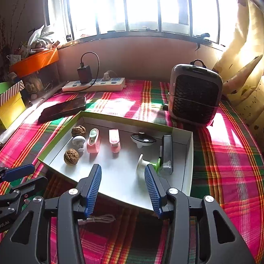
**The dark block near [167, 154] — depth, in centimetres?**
18.6 centimetres

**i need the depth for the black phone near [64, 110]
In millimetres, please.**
326 millimetres

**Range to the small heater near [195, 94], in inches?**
8.8 inches

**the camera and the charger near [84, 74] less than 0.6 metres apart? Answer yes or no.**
yes

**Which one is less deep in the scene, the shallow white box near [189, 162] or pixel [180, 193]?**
pixel [180, 193]

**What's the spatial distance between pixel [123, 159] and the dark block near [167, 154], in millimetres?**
76 millimetres

